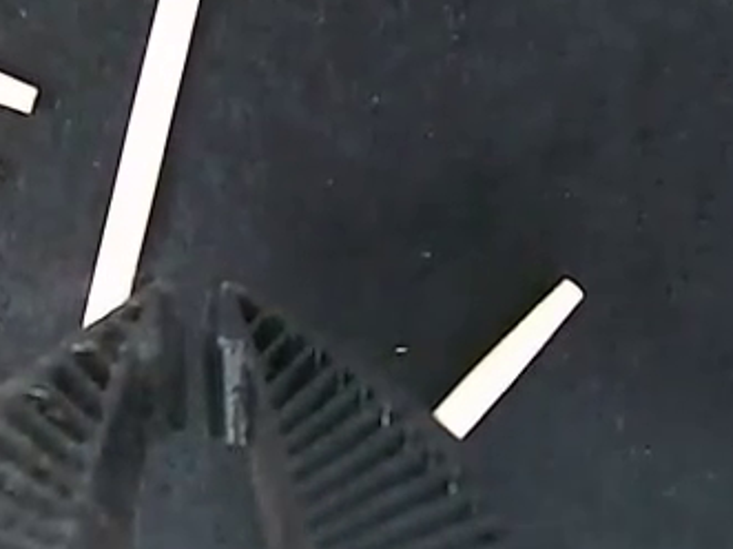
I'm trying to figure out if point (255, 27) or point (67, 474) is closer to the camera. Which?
point (67, 474)
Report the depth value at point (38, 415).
about 10.4 cm
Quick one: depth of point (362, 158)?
about 16.3 cm
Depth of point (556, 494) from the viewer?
about 17.6 cm
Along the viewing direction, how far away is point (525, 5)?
about 16.4 cm
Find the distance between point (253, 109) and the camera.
about 15.9 cm
